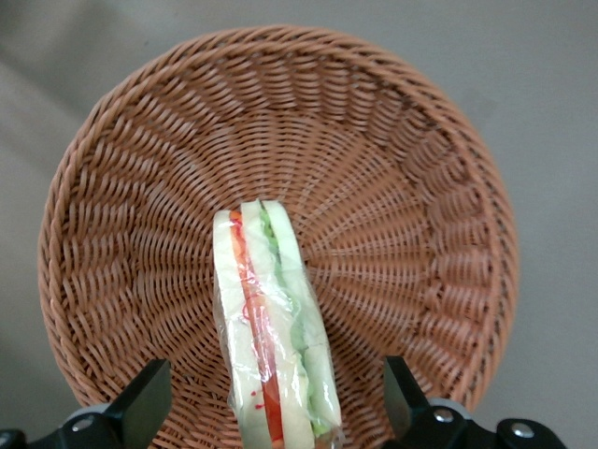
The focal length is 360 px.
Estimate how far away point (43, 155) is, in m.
0.28
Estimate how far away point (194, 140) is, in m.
0.26
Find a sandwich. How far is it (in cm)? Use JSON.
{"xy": [271, 337], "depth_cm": 17.3}
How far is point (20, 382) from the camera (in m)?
0.29
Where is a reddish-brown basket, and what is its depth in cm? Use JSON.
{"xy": [402, 158], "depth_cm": 25.3}
